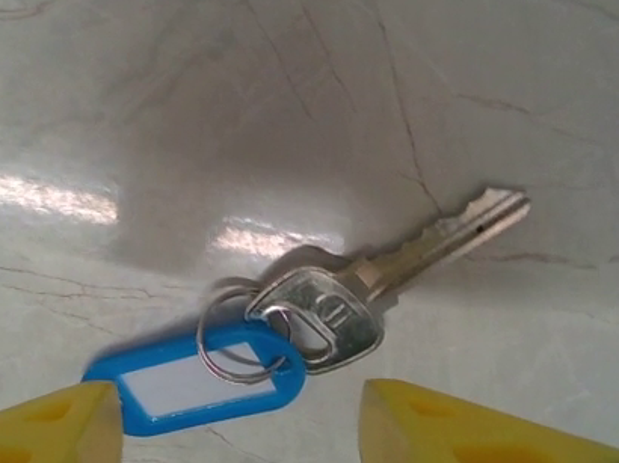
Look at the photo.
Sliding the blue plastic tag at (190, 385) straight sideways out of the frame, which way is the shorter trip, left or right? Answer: left
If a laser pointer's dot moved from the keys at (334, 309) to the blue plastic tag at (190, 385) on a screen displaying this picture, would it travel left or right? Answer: left
